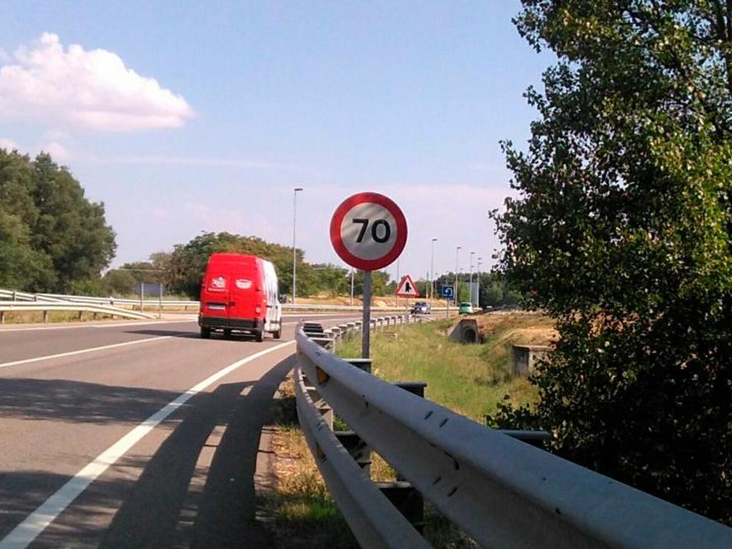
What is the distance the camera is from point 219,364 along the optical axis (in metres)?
18.2

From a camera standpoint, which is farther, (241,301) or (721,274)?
(241,301)

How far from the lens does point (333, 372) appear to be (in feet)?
20.1

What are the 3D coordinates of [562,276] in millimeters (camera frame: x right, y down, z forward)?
(1735, 17, 7843)

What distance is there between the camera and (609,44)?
824 cm

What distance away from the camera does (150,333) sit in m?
29.4

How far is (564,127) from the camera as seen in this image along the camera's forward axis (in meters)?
8.55

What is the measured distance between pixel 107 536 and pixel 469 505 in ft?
9.88

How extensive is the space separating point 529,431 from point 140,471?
4312 mm

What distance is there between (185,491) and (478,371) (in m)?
20.1

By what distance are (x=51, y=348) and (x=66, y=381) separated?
7.03 metres

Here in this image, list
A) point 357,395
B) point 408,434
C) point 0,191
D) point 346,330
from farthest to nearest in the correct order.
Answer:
point 0,191, point 346,330, point 357,395, point 408,434

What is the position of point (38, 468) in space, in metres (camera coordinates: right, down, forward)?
(-2.62, 1.55, 7.09)

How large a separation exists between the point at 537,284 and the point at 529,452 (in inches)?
218

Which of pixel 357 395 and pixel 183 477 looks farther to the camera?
pixel 183 477

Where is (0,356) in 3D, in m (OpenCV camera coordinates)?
(-6.93, 1.55, 16.82)

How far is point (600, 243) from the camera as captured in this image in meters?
7.45

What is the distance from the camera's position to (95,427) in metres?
9.21

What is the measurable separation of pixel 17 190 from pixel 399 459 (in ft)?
228

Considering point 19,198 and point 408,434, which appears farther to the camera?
point 19,198

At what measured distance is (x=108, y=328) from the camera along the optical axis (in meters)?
30.9

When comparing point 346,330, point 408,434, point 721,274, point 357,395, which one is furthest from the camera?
point 346,330

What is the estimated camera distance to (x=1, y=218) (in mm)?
58410
